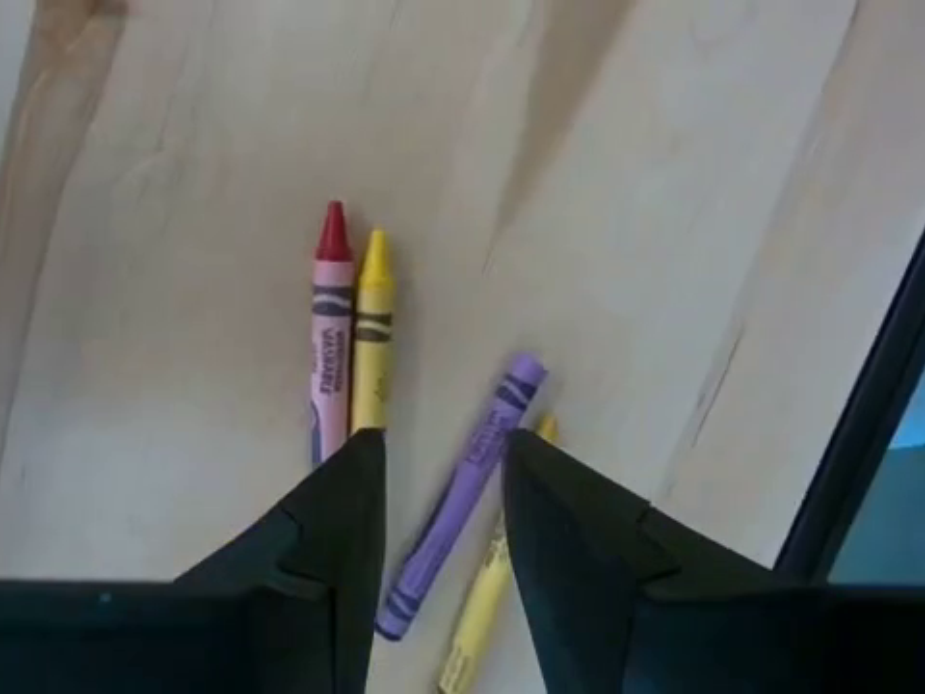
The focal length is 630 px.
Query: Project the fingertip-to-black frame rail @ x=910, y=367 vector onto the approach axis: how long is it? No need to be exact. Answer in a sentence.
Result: Projected onto the approach axis, the distance from the fingertips to the black frame rail @ x=910, y=367 comes to 72 millimeters.
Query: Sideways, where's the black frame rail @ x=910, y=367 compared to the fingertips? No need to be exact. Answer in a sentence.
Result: The left/right displacement of the black frame rail @ x=910, y=367 relative to the tool tip is 141 millimeters to the right.
